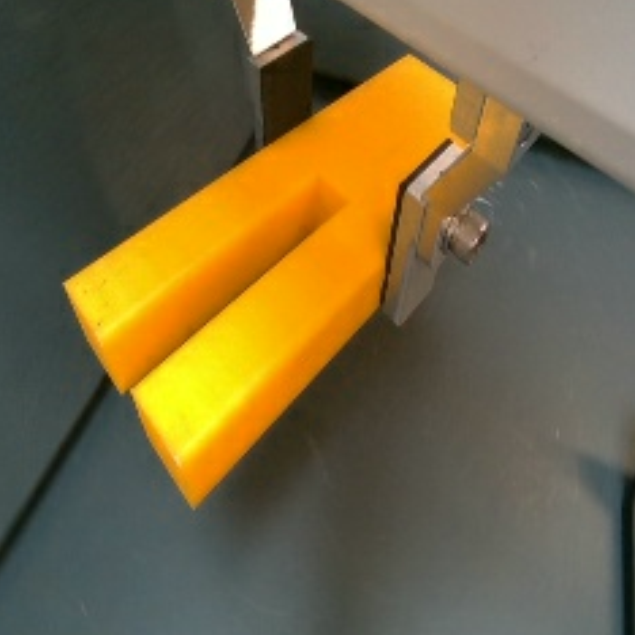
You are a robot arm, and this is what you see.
what is distance of point (x=617, y=356) to the camera
Answer:
7.5 inches.
what is distance of point (x=272, y=476) to the camera
Answer:
6.6 inches.
what is distance of point (x=128, y=191) to the camera
Answer:
7.6 inches.
